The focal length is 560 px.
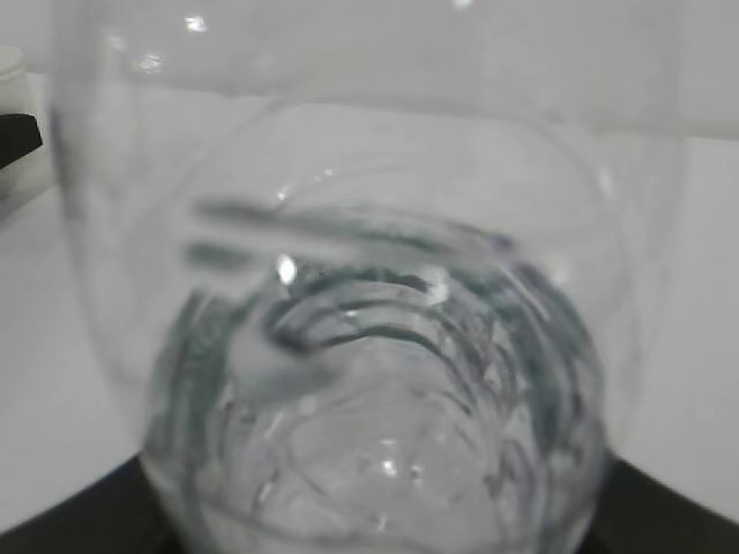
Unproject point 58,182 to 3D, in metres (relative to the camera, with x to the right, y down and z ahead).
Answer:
(-0.197, -0.046, 0.360)

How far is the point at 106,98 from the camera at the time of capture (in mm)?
452

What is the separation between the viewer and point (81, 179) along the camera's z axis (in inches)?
14.25

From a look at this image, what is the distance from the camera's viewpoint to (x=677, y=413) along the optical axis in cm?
22.9

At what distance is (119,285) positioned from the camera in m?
0.290

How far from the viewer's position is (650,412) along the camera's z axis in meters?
0.230

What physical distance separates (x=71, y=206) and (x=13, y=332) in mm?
98

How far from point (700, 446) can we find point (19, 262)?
1.098 ft

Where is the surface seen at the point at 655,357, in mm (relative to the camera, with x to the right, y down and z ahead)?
(125, 45, 251)

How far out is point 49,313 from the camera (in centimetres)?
27.9

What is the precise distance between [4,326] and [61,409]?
0.066 metres

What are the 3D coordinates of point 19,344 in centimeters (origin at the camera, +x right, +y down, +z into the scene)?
(-16.3, 4.1, 26.5)

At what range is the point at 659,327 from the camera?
0.265 meters

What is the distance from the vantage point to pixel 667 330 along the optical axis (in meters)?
0.263

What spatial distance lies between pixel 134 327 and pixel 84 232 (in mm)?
86

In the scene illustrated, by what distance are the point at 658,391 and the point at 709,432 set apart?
23 mm

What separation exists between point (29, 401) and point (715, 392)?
11.26 inches

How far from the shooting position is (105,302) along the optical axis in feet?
0.920
